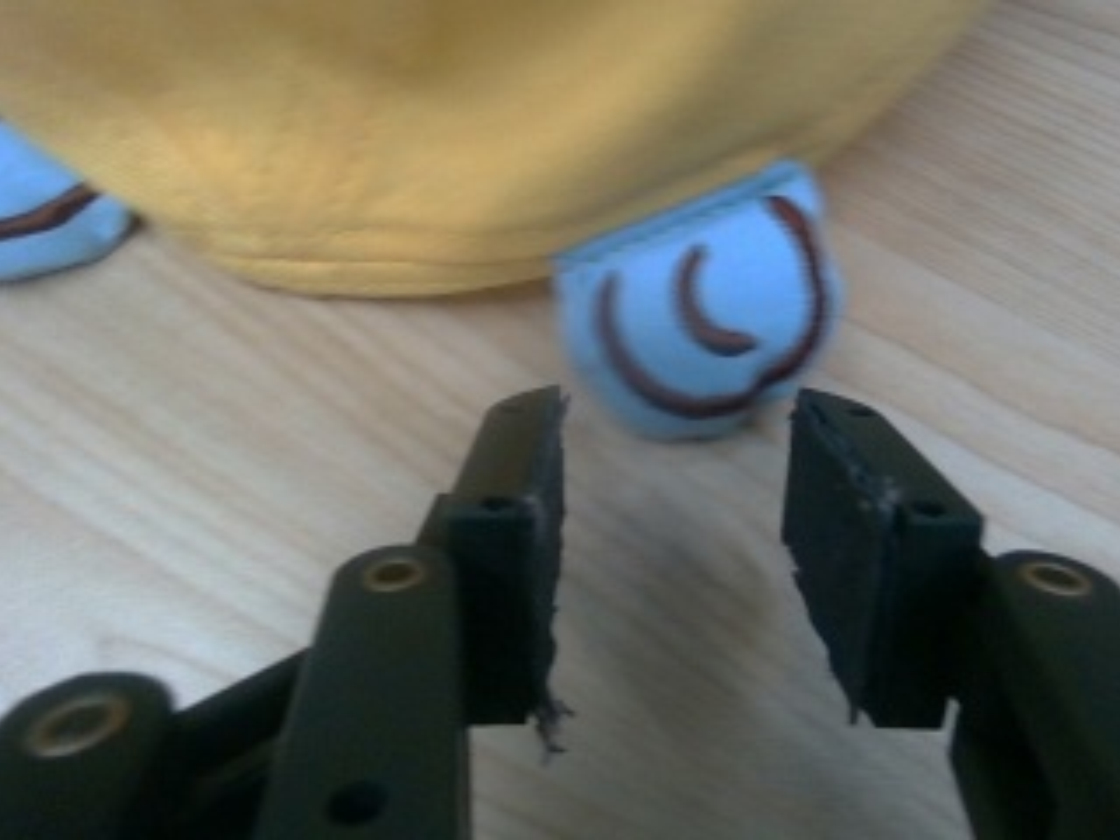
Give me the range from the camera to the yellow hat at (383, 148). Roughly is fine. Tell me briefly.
It's 11 centimeters away.
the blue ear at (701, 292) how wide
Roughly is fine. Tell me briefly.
Just about 4 centimeters.
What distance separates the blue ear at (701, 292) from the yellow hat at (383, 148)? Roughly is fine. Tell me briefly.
Roughly 5 centimeters.
